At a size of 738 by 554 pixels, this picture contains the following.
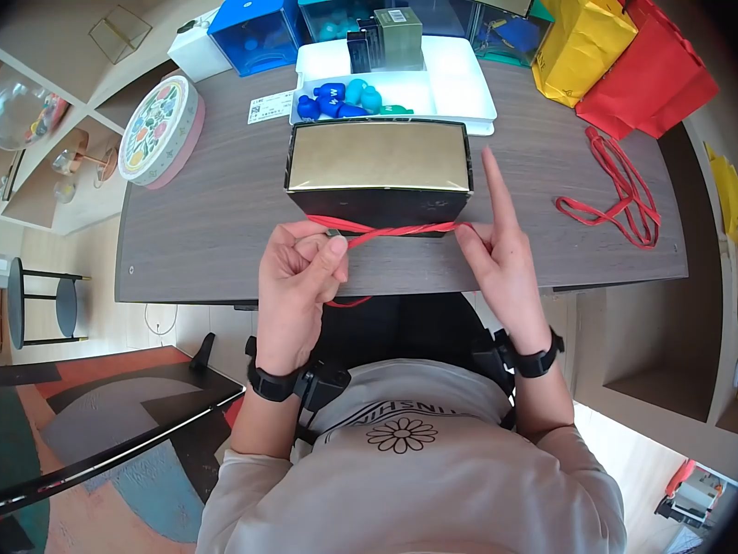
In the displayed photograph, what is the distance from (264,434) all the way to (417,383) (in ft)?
0.638

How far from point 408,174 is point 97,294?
186.1 centimetres

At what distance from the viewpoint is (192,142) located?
34.7 cm

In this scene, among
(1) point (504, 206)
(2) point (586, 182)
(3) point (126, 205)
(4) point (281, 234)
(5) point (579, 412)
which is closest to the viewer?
(1) point (504, 206)

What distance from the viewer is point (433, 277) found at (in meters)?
0.307

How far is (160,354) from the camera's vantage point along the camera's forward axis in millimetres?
890

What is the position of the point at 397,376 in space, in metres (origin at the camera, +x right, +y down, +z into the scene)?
(0.037, 0.126, 0.346)

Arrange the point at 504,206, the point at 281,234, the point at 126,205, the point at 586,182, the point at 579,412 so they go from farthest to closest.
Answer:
the point at 579,412 > the point at 126,205 > the point at 586,182 > the point at 281,234 > the point at 504,206

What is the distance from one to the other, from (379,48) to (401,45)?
0.117 ft

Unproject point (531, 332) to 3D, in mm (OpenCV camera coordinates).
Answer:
(150, 50, 226)

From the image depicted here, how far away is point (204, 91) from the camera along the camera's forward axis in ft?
1.278

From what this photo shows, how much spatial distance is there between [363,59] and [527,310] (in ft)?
1.147

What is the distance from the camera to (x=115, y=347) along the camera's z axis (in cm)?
98.9

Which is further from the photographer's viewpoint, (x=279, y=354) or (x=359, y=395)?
(x=359, y=395)

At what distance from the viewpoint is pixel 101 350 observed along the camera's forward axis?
0.974m

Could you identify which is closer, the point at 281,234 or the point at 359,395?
the point at 281,234

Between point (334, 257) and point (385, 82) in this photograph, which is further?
point (385, 82)

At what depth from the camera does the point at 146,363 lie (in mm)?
797

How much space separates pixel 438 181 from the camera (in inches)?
7.25

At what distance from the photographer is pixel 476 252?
236mm

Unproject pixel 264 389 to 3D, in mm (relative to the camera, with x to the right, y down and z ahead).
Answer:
(-95, 103, 233)

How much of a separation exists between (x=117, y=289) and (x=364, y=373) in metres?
0.444

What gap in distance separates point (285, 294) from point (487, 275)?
168 mm
